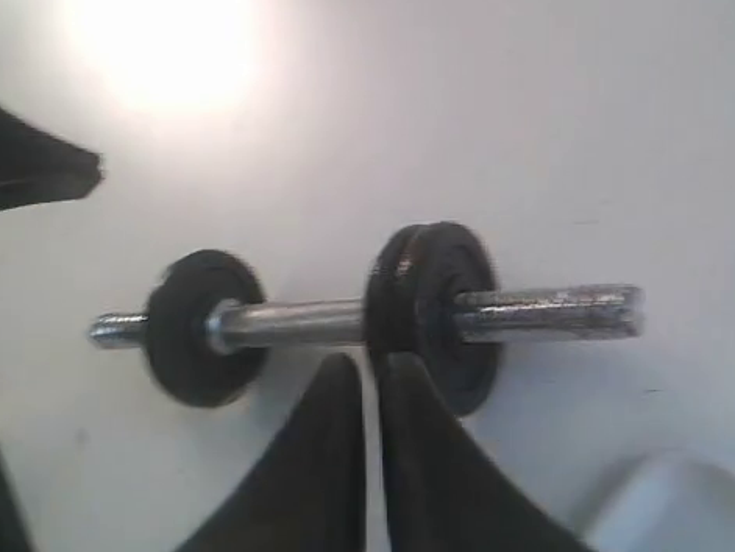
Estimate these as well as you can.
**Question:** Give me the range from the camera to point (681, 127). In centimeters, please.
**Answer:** About 40.4 centimeters

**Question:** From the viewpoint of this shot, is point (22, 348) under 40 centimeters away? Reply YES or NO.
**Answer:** NO

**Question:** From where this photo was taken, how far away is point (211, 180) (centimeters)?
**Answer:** About 59.4 centimeters

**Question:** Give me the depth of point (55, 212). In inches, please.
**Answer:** About 27.3 inches

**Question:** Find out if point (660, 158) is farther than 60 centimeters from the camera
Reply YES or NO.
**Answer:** NO

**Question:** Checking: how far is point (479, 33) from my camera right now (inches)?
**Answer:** About 19.9 inches

